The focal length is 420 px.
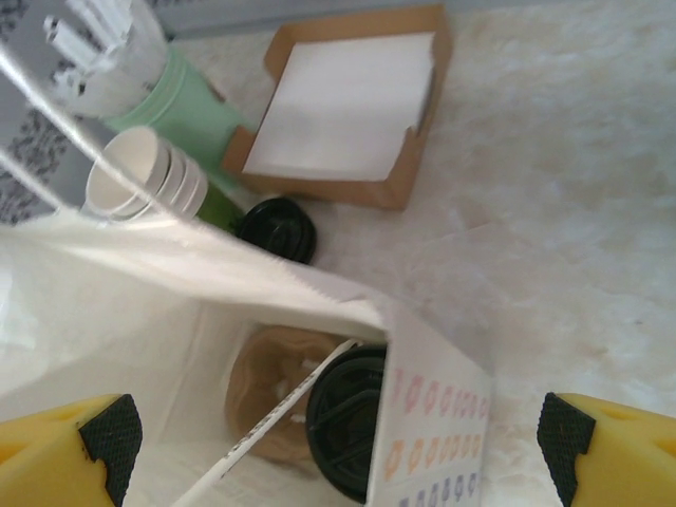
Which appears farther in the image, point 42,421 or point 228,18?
point 228,18

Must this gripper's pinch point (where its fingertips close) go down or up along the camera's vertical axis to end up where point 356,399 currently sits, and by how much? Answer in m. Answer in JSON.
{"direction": "down", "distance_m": 0.046}

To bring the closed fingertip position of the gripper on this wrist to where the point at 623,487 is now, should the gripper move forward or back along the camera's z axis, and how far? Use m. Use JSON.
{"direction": "back", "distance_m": 0.025}

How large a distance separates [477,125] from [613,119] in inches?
4.51

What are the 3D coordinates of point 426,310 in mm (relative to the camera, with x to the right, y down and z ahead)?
(78, 46, 370)

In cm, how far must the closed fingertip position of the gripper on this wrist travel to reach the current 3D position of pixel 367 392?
15.0

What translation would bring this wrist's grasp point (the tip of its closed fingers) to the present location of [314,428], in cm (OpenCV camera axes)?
(-1.5, 6.3, 14.6)

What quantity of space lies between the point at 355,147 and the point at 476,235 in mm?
155

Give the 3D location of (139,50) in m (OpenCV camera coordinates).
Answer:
(-0.175, -0.183, 0.363)

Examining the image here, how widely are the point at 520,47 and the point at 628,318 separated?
0.289 meters

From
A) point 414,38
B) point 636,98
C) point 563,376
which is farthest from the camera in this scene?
point 414,38

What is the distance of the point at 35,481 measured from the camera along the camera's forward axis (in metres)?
0.064

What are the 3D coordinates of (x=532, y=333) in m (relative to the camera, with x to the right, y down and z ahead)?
(0.154, 0.060, 0.328)

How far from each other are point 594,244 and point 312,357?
0.838 feet

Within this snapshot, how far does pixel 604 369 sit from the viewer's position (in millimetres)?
300

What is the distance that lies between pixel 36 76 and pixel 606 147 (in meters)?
0.765

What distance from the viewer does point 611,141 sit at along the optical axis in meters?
0.352

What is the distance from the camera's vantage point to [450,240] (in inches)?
15.10

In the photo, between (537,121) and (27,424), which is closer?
(27,424)

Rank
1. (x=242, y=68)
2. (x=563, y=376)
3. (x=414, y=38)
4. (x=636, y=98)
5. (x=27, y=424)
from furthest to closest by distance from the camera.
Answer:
(x=242, y=68) → (x=414, y=38) → (x=636, y=98) → (x=563, y=376) → (x=27, y=424)

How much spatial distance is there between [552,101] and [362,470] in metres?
0.362

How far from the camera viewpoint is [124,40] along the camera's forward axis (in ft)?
1.141

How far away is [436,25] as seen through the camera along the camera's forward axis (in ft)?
1.335

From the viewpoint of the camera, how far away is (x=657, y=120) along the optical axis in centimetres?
34.2

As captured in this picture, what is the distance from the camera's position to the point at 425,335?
15.1cm

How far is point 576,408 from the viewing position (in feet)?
0.264
